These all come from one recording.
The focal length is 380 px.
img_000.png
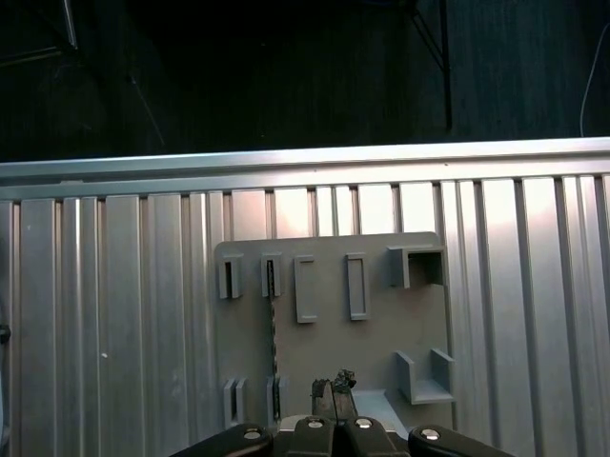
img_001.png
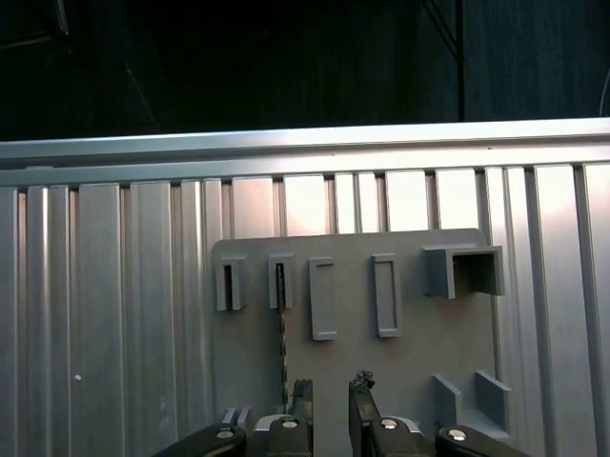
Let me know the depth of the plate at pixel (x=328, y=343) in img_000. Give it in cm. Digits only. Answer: 34.1
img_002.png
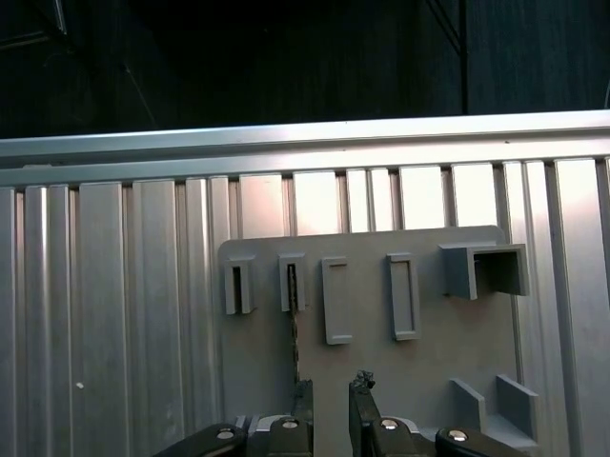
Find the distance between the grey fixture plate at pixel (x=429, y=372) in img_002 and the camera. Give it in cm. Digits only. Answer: 26.6
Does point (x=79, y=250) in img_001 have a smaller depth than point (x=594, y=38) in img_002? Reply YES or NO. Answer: YES.
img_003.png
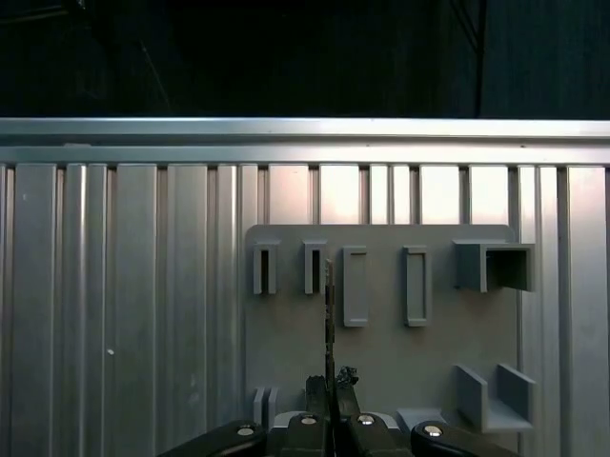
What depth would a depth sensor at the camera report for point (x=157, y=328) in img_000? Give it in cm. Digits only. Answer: 34.5
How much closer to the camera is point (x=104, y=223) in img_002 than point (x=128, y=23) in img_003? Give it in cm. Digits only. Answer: 82.8
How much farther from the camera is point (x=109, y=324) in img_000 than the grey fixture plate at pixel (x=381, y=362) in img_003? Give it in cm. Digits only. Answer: 5.8
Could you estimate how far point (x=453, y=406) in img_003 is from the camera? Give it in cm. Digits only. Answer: 28.6
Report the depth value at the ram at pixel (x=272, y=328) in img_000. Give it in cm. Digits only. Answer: 33.6
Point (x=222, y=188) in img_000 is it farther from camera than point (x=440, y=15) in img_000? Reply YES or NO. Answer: NO.
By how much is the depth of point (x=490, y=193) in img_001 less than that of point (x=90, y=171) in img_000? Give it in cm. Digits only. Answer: 5.9
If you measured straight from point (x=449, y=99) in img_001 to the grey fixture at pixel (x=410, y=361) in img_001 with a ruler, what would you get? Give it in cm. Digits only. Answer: 103.5
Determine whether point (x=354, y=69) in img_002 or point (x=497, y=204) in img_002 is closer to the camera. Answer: point (x=497, y=204) in img_002
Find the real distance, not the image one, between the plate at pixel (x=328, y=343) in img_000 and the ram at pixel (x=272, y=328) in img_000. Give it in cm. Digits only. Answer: 5.2
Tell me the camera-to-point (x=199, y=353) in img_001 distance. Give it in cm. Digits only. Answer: 28.2
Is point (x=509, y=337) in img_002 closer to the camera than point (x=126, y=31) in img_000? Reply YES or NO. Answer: YES.
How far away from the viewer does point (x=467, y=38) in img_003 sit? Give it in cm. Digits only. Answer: 110.9
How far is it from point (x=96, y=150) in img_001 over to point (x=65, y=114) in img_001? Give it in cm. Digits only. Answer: 101.1
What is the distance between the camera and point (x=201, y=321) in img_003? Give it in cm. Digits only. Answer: 29.0
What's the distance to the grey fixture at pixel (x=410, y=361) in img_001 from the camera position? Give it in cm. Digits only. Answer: 27.9
